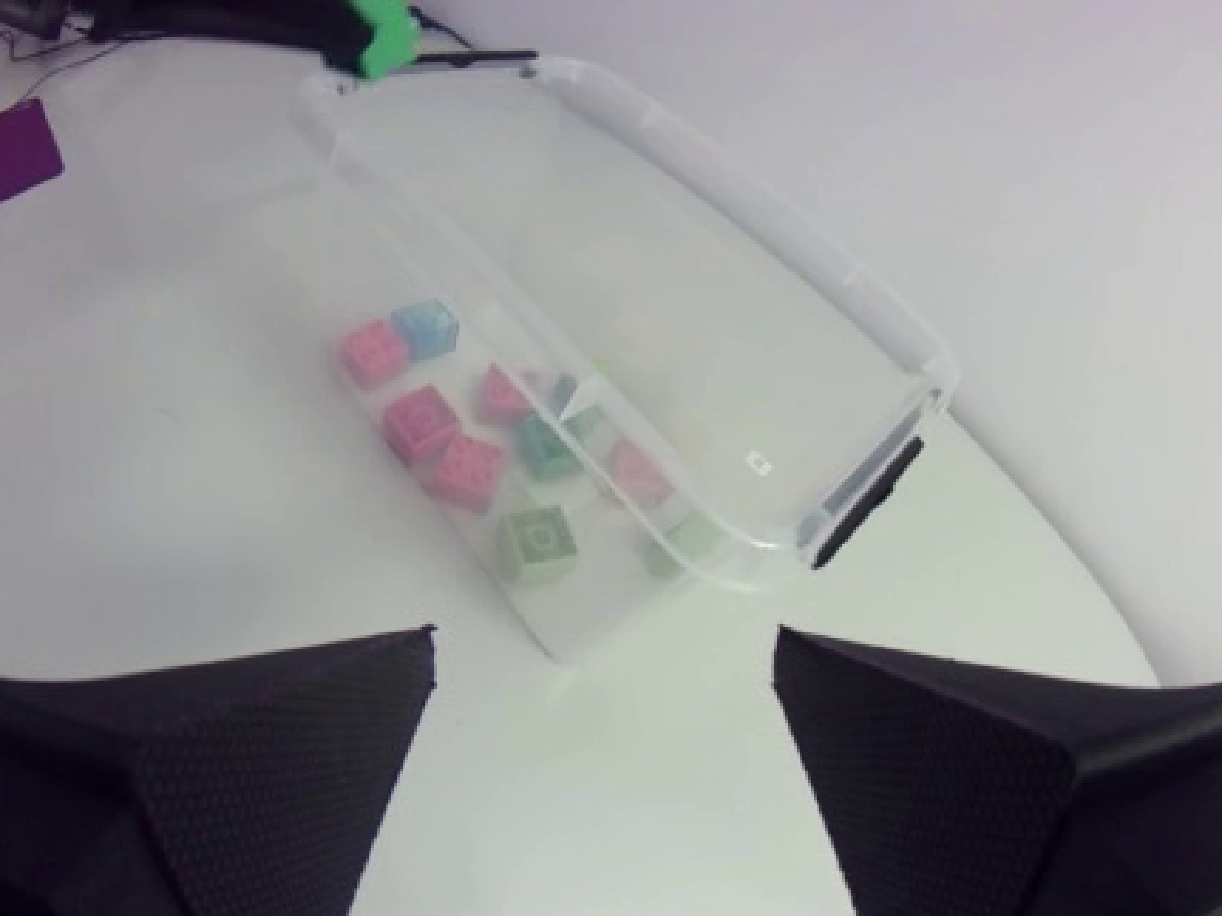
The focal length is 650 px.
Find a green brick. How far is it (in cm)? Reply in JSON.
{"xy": [534, 528], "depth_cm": 34.2}
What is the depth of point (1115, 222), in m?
0.396
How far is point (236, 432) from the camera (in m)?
0.313
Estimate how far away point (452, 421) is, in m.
0.342
